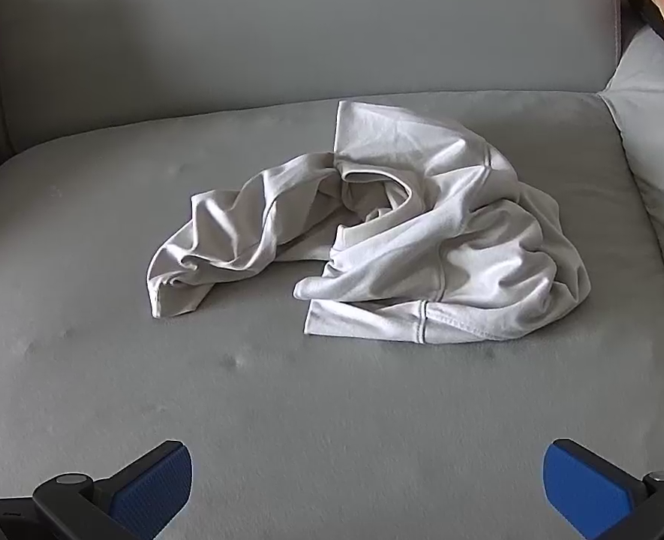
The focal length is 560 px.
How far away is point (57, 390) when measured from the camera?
1.302ft

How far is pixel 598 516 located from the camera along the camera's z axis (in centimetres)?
10.3

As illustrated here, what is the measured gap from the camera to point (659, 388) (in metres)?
0.325

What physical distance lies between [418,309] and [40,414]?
0.985 ft

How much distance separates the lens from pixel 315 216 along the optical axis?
18.72 inches

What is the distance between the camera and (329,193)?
18.65 inches

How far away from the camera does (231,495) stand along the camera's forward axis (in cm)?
31.7

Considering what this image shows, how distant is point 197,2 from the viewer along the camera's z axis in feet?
2.076

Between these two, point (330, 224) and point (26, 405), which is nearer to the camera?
point (26, 405)

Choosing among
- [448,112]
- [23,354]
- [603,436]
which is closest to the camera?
[603,436]

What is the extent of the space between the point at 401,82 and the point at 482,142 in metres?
0.234

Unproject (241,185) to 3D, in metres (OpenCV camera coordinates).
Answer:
(-0.090, -0.084, 0.547)

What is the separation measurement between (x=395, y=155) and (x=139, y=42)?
1.382 ft

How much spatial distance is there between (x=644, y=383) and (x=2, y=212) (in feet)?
2.296

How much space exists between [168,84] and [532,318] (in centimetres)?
54.8

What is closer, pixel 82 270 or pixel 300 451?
pixel 300 451

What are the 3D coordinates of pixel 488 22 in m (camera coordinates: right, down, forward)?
(0.178, -0.296, 0.597)

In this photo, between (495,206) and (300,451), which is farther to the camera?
(495,206)

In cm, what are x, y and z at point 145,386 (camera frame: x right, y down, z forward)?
(-13.8, 8.3, 38.9)

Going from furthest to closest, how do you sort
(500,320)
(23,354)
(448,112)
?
(448,112) → (23,354) → (500,320)

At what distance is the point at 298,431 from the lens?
34.5 cm

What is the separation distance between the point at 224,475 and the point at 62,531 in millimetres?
269

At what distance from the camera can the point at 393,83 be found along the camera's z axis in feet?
2.111
